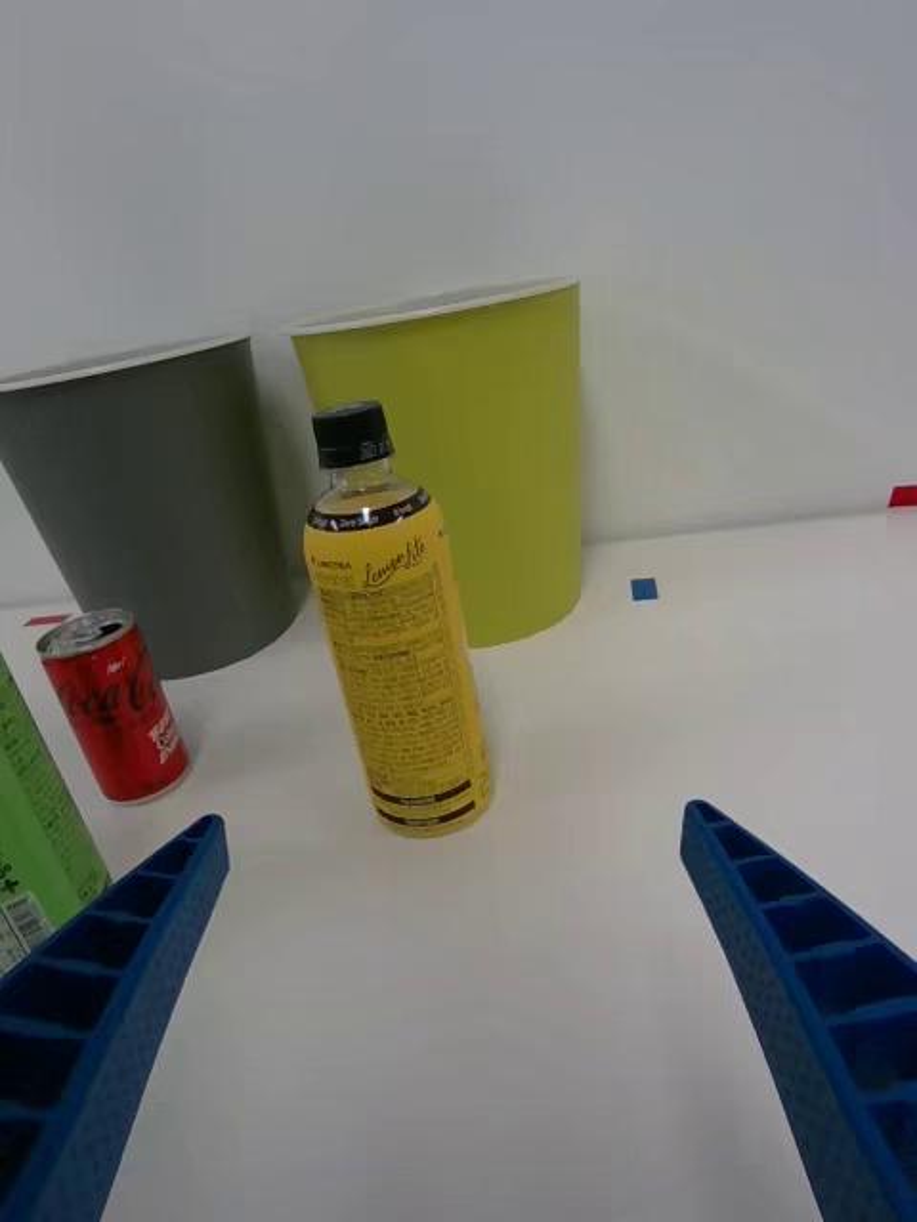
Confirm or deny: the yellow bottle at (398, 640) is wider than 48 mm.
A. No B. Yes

B

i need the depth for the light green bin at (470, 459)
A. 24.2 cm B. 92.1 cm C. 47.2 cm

C

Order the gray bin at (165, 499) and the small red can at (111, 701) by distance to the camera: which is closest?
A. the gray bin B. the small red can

B

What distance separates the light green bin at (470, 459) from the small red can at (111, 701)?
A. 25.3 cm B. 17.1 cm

A

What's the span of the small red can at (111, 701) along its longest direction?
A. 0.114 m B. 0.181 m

A

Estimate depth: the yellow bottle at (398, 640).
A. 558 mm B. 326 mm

B

